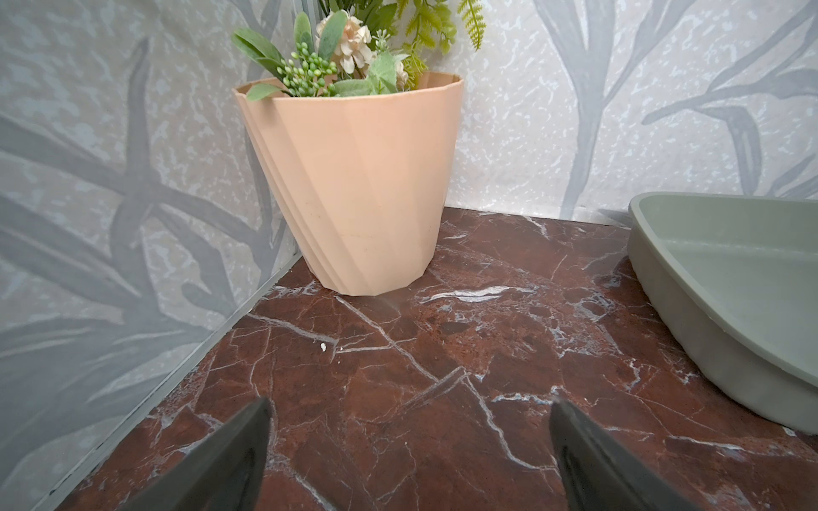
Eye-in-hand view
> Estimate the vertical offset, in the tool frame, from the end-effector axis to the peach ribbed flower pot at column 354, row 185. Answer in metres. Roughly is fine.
Up: 0.03 m.
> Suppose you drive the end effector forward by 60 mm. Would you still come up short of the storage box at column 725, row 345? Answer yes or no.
Yes.
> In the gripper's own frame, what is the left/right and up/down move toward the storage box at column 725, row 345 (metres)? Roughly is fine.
Right: 0.22 m and down: 0.05 m.
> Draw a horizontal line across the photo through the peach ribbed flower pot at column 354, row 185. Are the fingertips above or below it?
Below.
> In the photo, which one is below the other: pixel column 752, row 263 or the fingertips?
The fingertips.
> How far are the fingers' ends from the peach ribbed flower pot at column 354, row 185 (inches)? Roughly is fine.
6 in.
